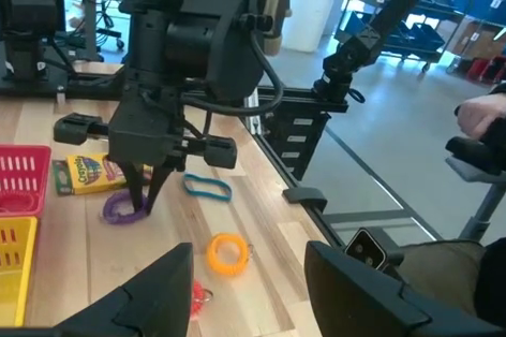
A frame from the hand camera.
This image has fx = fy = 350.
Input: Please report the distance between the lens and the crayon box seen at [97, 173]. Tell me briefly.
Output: I'd say 0.424m.
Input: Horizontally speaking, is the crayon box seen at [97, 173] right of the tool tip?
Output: No.
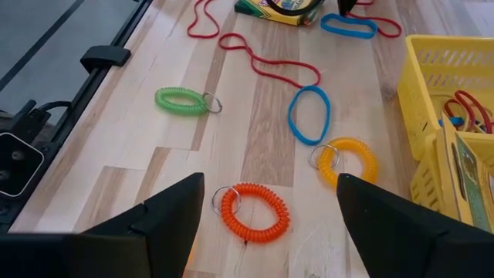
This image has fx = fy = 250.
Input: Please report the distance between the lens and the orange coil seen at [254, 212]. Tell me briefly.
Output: I'd say 0.204m.
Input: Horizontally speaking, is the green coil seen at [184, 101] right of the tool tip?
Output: No.
